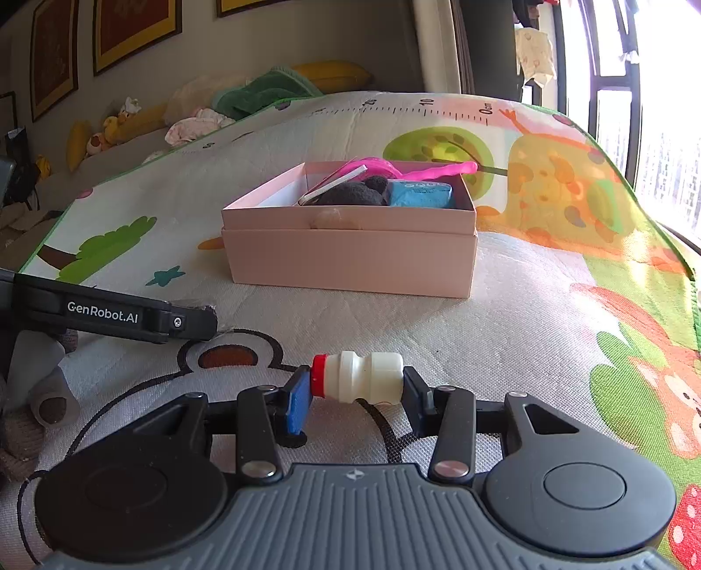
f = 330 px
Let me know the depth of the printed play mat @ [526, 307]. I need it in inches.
9

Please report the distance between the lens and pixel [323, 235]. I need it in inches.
9

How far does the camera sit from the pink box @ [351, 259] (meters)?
0.24

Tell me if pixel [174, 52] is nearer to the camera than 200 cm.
yes

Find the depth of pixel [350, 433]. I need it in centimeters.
15

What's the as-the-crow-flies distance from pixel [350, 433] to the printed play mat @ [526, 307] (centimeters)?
17

